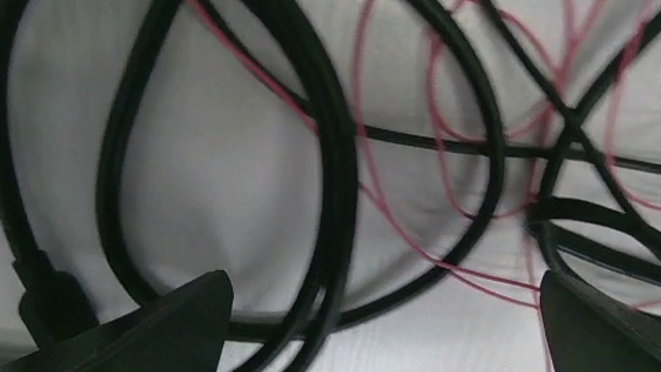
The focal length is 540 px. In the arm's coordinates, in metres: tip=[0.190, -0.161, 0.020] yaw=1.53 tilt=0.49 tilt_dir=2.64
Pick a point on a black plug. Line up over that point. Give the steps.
Black plug: at (57, 310)
Spot straight below the gripper: (373, 263)
Offset right in the picture ≈ -0.083 m
Offset up in the picture ≈ 0.003 m
Picture right, in the arm's axes = (cos(yaw), sin(yaw)) = (cos(1.53), sin(1.53)) = (0.041, 0.999)
Picture up, in the arm's axes = (-sin(yaw), cos(yaw)) = (-0.999, 0.041)
Move = offset right * picture right + offset up * picture up = -0.083 * (0.041, 0.999) + 0.003 * (-0.999, 0.041) = (-0.006, -0.083) m
Target = tip + move = (0.190, -0.161) + (-0.006, -0.083) = (0.184, -0.244) m
Distance to move = sqrt((-0.006)^2 + (-0.083)^2) = 0.083 m
Lined up to begin with (within 0.02 m)? 0.083 >= 0.02, so no
